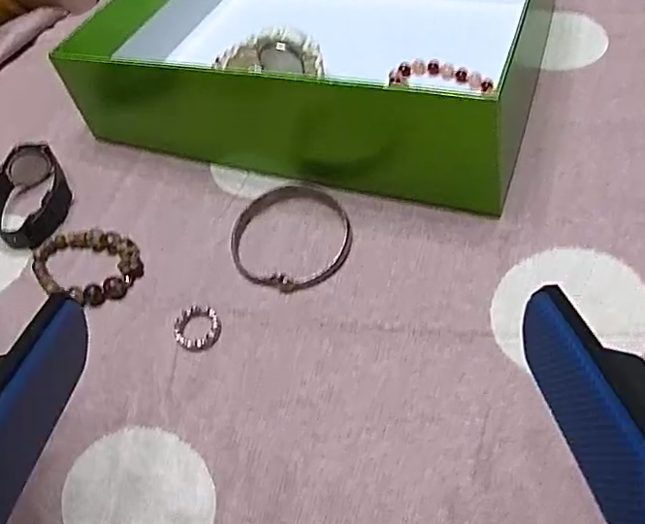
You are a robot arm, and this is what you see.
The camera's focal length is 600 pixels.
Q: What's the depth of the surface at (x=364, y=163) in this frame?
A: 11.2 inches
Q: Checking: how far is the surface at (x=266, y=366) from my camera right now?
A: 10.2 inches
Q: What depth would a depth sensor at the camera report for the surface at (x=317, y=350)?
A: 10.2 inches
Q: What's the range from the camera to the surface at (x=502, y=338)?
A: 9.6 inches
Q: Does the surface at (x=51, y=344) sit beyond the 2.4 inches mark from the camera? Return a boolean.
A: True
